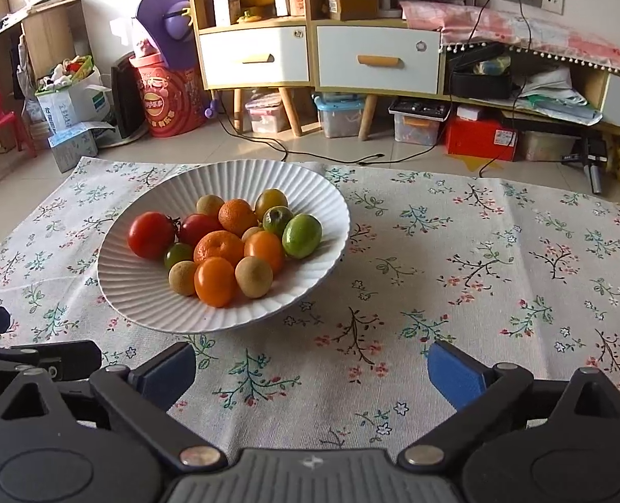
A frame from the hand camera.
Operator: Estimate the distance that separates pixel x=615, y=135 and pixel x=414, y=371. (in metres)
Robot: 1.264m
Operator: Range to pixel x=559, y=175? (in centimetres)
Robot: 102.9cm
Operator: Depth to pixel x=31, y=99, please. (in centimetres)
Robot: 133.3cm
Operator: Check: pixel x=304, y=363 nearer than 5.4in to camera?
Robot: no
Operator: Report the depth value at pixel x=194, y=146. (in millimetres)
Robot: 1297mm
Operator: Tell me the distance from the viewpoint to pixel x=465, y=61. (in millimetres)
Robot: 928mm
